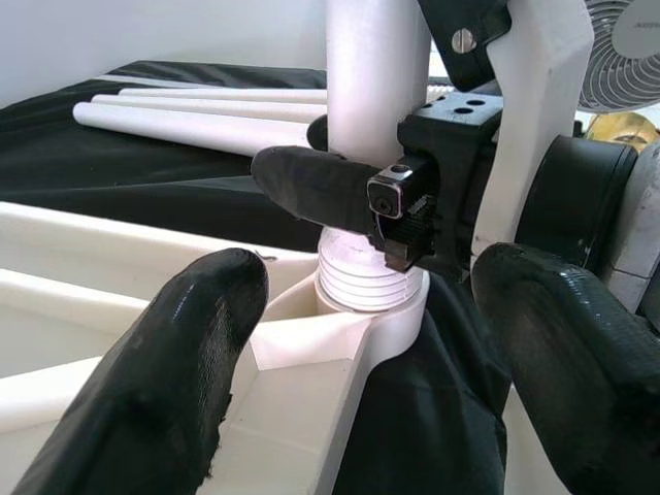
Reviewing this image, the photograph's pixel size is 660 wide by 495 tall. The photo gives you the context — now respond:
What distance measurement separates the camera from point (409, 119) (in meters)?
0.121

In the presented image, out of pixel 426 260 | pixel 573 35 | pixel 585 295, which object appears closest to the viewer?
pixel 585 295

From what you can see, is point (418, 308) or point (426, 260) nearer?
point (426, 260)

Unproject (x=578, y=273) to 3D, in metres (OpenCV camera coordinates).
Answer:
(0.042, 0.005, 0.071)

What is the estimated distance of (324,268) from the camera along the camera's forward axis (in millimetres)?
208

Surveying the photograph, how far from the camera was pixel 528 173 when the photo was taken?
0.337 feet

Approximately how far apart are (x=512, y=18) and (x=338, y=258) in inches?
4.83

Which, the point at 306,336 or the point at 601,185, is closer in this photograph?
the point at 601,185

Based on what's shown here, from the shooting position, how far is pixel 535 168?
0.106m

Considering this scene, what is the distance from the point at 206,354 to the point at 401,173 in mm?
71

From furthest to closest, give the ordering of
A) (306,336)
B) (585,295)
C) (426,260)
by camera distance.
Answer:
(306,336) → (426,260) → (585,295)

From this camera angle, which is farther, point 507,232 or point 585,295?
point 507,232

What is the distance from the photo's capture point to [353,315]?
0.200 meters

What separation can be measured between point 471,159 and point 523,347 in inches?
2.06

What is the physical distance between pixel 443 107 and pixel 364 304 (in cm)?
10.6

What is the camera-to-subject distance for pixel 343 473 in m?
0.181

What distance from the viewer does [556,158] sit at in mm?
106

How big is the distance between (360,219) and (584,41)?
0.241 ft

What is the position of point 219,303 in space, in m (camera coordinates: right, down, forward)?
(-0.020, 0.010, 0.073)

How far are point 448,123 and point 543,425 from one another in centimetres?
7.6

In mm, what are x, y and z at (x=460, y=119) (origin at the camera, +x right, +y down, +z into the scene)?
(34, -34, 113)

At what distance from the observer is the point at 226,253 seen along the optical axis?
95mm

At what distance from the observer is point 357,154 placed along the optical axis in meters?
0.151
